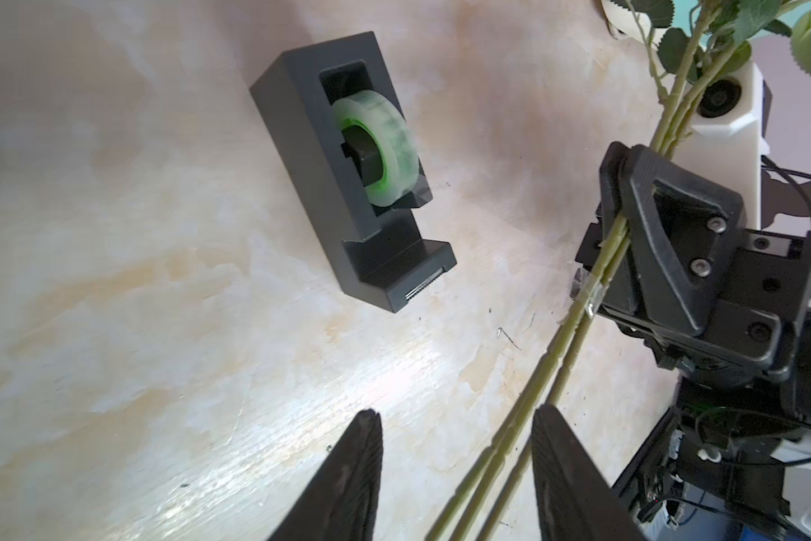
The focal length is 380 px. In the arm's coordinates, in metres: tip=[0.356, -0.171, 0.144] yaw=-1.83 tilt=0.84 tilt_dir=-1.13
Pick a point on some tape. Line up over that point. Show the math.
Tape: at (364, 110)
Going straight down, the gripper lands at: (285, 330)
Error right in the image ≈ 0.009 m
Error up in the image ≈ 0.094 m
Image right, in the arm's axes = (cos(yaw), sin(yaw)) = (cos(-1.83), sin(-1.83)) = (-0.256, -0.967)
Image up, in the arm's axes = (-sin(yaw), cos(yaw)) = (0.967, -0.256)
Move = error right × image right + error up × image up = 0.009 × (-0.256, -0.967) + 0.094 × (0.967, -0.256) = (0.089, -0.033) m
Goal = tip + move = (0.356, -0.171) + (0.089, -0.033) = (0.445, -0.204) m
Length of the move = √(0.089² + (-0.033)²) = 0.095 m
Lined up to begin with (within 0.02 m)? 0.095 ≥ 0.02, so no
